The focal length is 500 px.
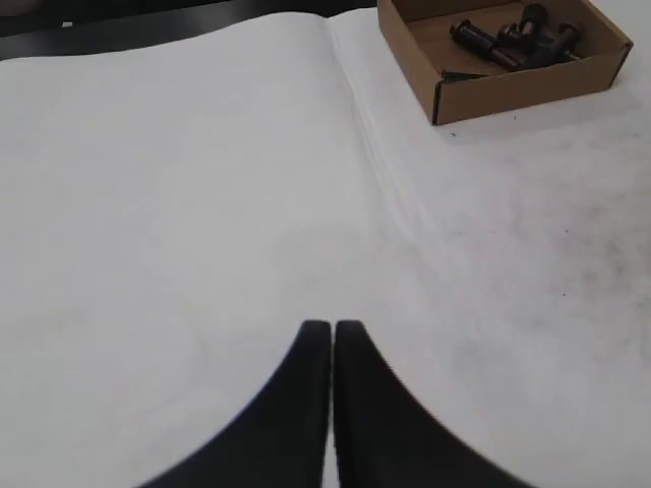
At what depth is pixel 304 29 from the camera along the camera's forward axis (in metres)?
0.478

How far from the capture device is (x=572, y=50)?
0.412 metres

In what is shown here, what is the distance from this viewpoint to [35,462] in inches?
9.83

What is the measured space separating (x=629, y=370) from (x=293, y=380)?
9.38 inches

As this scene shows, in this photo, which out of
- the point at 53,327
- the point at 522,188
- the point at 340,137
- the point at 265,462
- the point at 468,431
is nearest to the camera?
the point at 265,462

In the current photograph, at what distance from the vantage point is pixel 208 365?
275 millimetres

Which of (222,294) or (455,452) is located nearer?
(455,452)

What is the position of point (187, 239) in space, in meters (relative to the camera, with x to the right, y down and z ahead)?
(-0.092, 0.011, 0.332)

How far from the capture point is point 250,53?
465 mm

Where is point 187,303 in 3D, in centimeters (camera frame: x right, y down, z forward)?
(-8.3, 4.8, 30.1)

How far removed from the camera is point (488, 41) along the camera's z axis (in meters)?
0.423

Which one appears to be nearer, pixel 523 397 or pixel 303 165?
pixel 523 397

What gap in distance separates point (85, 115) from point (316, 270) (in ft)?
0.842

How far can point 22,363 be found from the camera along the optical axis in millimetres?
284

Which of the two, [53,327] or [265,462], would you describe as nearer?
[265,462]

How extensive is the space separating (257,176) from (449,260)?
149mm

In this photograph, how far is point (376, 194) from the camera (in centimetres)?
34.5

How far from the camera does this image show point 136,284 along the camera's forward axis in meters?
0.312

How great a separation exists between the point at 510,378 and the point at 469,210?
113 mm

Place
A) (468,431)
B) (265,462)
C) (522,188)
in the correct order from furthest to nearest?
(522,188)
(468,431)
(265,462)

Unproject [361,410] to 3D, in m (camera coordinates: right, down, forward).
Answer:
(0.005, 0.029, 0.079)

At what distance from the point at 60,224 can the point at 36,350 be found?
0.095 meters

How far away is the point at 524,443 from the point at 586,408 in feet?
0.122
